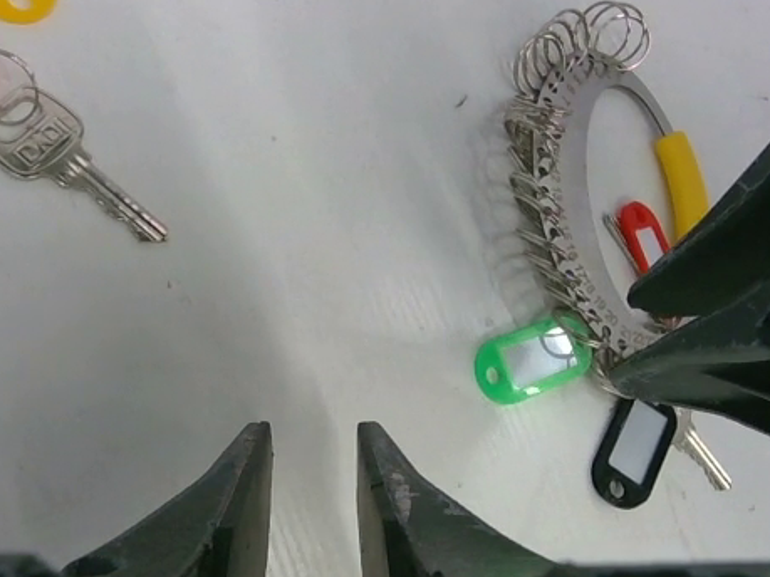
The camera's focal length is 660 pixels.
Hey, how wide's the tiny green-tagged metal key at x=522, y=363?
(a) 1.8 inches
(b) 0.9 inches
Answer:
b
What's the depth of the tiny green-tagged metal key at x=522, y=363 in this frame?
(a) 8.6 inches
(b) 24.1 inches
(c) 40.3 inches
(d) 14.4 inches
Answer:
a
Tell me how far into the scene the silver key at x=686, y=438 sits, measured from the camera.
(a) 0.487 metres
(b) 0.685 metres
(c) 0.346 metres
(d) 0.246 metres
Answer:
d
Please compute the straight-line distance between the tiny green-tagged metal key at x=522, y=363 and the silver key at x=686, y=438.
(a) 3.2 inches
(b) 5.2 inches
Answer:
a
